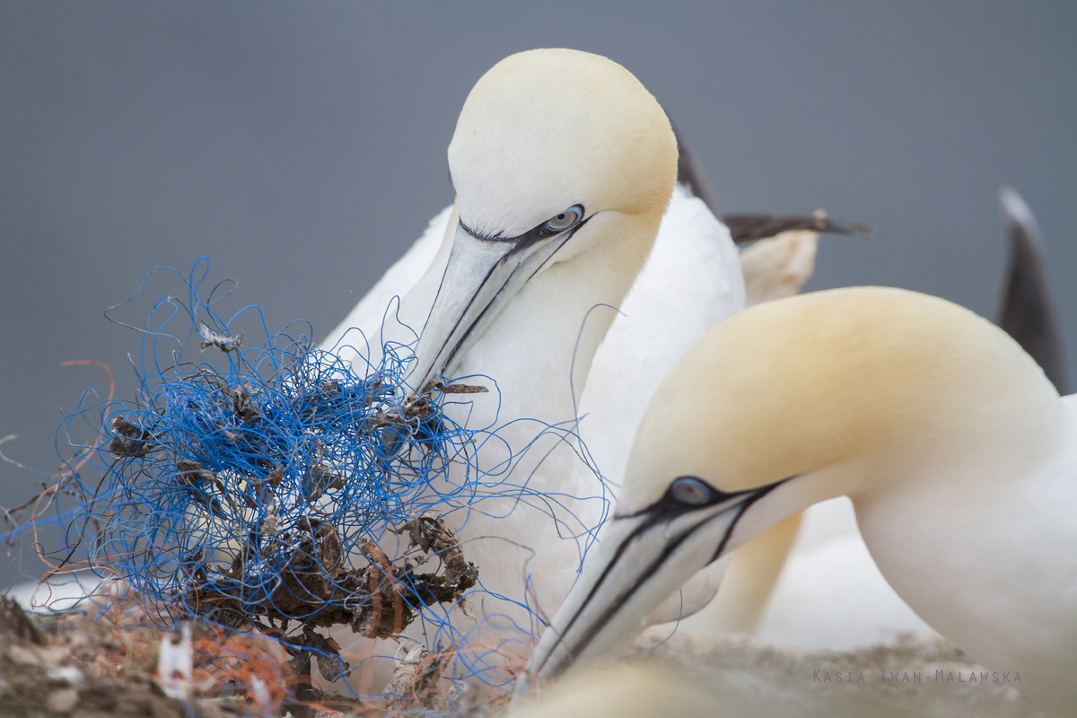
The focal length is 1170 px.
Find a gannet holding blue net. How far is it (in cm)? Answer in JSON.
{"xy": [538, 300], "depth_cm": 52.2}
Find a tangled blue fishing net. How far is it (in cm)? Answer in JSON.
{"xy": [264, 478], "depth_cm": 47.0}
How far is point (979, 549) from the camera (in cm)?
43.4
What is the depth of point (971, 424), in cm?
42.5
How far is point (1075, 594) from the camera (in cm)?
43.2
